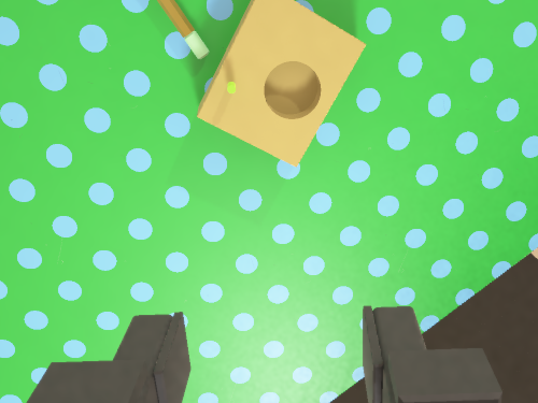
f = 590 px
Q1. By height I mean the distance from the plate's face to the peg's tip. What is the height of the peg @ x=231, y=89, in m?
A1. 0.011

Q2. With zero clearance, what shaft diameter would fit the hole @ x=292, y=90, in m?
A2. 0.032

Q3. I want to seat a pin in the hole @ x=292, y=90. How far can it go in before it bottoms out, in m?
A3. 0.012

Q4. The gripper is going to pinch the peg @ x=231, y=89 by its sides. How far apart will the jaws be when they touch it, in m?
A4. 0.004

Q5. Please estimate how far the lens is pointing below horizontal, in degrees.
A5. 69

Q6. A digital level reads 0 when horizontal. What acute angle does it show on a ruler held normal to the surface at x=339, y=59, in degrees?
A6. 90

